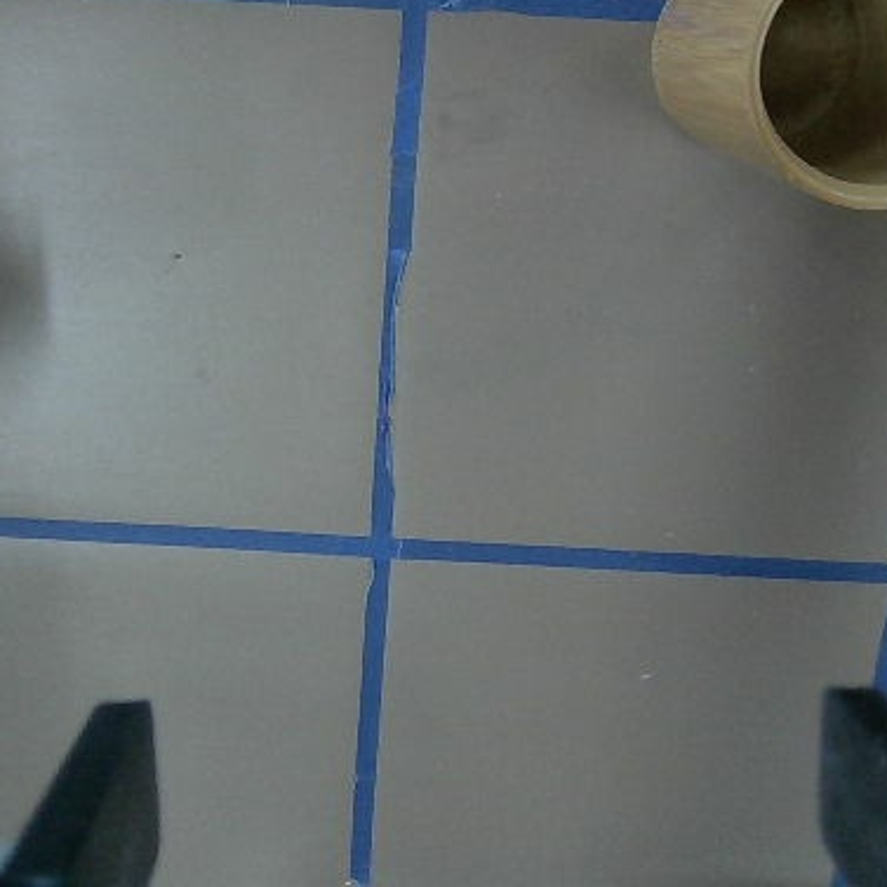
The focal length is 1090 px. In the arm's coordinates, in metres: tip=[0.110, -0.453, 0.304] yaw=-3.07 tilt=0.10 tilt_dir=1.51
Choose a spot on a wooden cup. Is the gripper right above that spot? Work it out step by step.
Wooden cup: at (852, 57)
Spot straight below the gripper: (438, 306)
Gap right in the image ≈ 0.159 m
Gap up in the image ≈ 0.100 m
Image right, in the arm's axes = (cos(yaw), sin(yaw)) = (cos(-3.07), sin(-3.07)) = (-0.997, -0.072)
Image up, in the arm's axes = (-sin(yaw), cos(yaw)) = (0.072, -0.997)
Move = gap right × image right + gap up × image up = 0.159 × (-0.997, -0.072) + 0.100 × (0.072, -0.997) = (-0.151, -0.111) m
Goal = tip + move = (0.110, -0.453) + (-0.151, -0.111) = (-0.041, -0.564) m
Length of the move = √((-0.151)² + (-0.111)²) = 0.187 m
Lined up (within 0.02 m)? 0.187 ≥ 0.02, so no
